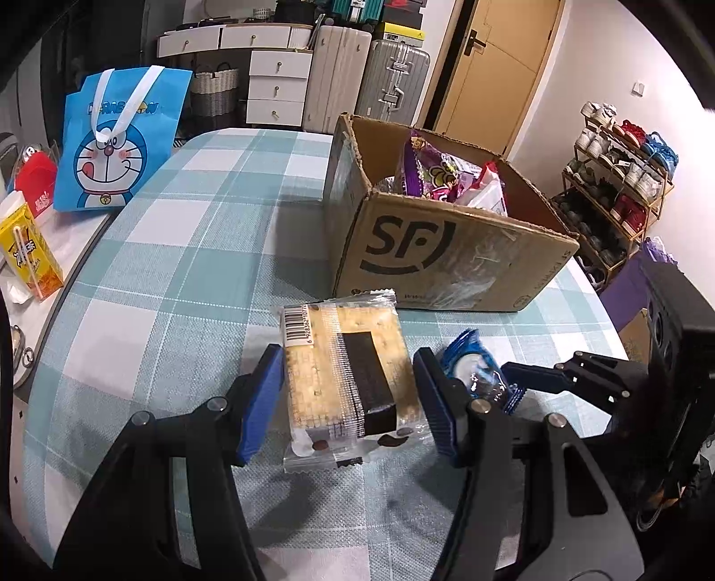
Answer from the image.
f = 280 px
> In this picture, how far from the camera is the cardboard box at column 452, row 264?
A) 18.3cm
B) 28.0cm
A)
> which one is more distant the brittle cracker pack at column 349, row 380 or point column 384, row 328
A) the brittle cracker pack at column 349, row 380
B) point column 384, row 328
B)
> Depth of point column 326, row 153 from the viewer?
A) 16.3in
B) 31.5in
A)
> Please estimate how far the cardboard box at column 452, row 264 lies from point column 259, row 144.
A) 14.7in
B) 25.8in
A)
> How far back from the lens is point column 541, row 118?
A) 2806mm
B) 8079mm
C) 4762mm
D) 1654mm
D)
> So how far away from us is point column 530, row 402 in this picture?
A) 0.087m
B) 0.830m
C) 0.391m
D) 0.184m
D)
